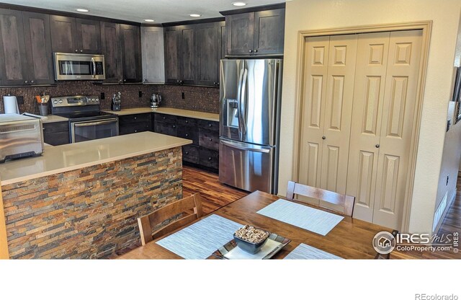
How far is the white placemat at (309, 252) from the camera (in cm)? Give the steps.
Edge pixels: (283, 258), (342, 258)
Physical size ≈ 25.8 cm
Size in the image = 342 - 283 = 59 px
Focal length ≈ 330 px
Depth = focal length × physical size / size in the image = 330 × 25.8 / 59 = 144.3 cm
